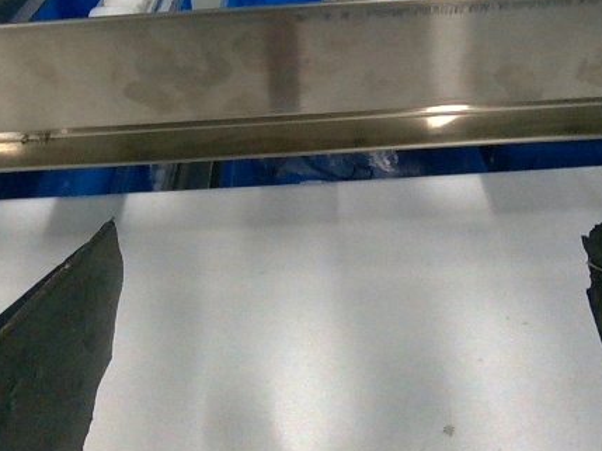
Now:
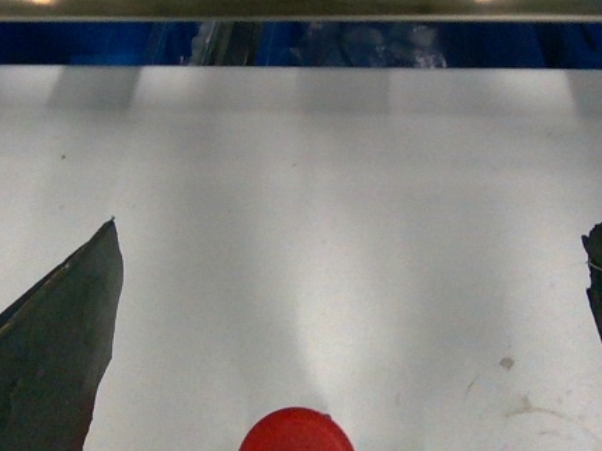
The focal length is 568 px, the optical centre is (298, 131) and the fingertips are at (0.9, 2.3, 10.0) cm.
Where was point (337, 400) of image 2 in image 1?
out of view
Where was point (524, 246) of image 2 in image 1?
[456, 328]
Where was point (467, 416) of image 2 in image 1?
out of view
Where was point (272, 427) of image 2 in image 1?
out of view
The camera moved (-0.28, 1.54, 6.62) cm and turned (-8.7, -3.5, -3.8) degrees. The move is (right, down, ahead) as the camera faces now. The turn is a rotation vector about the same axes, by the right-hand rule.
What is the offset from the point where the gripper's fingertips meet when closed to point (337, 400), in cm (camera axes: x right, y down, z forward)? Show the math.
In image 1: out of view, so can't triangulate
Depth by eye ≈ 24.3 cm
Right of the camera = (x - centre x) * depth / focal length = (337 - 298) * 24.3 / 568 = 1.7 cm
Down from the camera = (y - centre y) * depth / focal length = (400 - 131) * 24.3 / 568 = 11.5 cm
Offset = (right, down, depth) - fingertips = (1.7, 11.5, 24.3) - (0.9, 2.3, 10.0) = (0.8, 9.2, 14.3) cm
Is that point where the fingertips would close? no
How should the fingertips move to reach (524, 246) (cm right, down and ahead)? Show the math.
In image 1: (456, 328)
Lens distortion: small
Without the rotation = (456, 328) rotated by (8.7, 3.5, 3.8) degrees = (476, 249)
Disparity in x = 476 - 524 = -48 px
Pixels from centre = 476 - 298 = 178 px
Depth = (focal length * move right - pixels from centre * move ahead) / disparity = (568 * (-0.28) - 178 * 6.62) / (-48) = (-159.04 - 1178.36) / (-48) = -1337.4 / (-48) = 27.9 cm
Right of the camera = (x - centre x) * depth / focal length = (524 - 298) * 27.9 / 568 = 11.1 cm
Down from the camera = (y - centre y) * depth / focal length = (246 - 131) * 27.9 / 568 = 5.6 cm
Offset = (right, down, depth) - fingertips = (11.1, 5.6, 27.9) - (0.9, 2.3, 10.0) = (10.2, 3.3, 17.9) cm
Is that point where the fingertips would close? no
